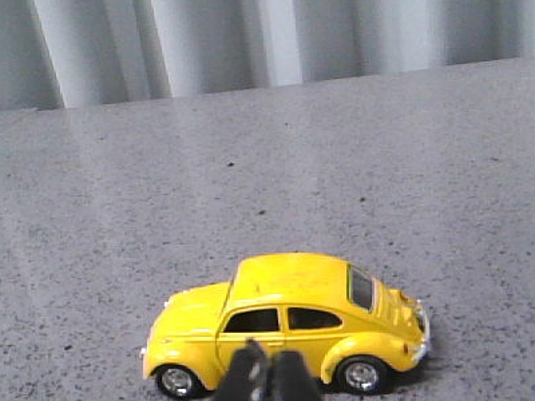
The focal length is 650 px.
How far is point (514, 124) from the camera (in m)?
0.451
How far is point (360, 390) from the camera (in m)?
0.233
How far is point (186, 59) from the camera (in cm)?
66.1
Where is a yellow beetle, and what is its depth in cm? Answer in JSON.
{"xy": [357, 330], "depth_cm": 22.8}
